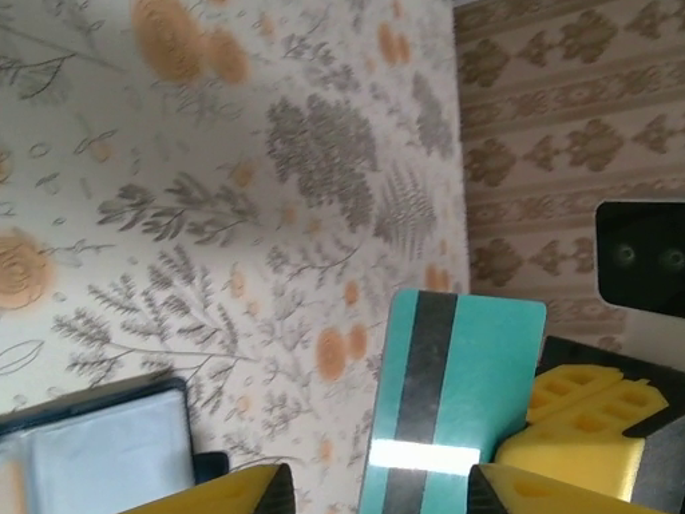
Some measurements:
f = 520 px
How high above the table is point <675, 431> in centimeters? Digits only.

21

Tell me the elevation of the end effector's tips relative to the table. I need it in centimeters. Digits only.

16

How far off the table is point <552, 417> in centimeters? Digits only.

18

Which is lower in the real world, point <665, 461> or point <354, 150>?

point <354, 150>

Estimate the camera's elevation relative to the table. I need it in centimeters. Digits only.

20

